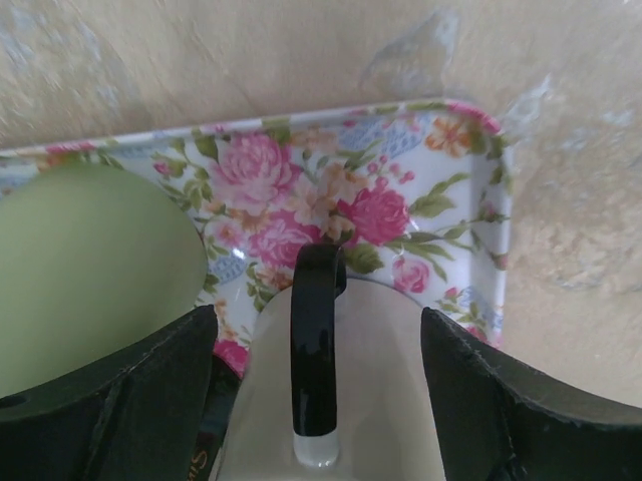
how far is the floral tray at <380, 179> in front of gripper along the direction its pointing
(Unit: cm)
4.0 cm.
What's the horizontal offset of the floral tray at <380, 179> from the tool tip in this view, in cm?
2.2 cm to the right.
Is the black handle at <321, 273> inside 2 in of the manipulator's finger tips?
Yep.
